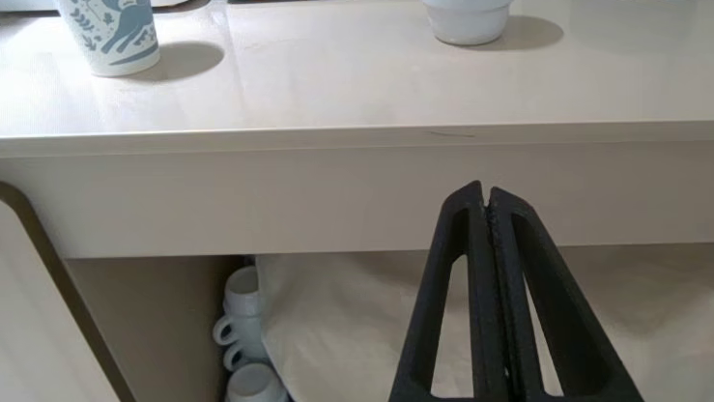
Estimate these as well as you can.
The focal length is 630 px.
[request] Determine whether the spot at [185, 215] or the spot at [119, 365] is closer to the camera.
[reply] spot at [185, 215]
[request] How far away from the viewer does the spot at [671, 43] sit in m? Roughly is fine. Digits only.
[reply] 0.46
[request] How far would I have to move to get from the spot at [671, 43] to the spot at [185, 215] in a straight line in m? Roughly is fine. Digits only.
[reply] 0.38
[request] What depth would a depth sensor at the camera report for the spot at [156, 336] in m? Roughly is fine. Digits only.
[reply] 0.63
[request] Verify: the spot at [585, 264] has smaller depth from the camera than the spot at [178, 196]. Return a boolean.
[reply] False
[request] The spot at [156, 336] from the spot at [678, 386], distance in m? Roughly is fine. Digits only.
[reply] 0.54
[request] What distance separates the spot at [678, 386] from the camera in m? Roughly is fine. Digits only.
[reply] 0.63
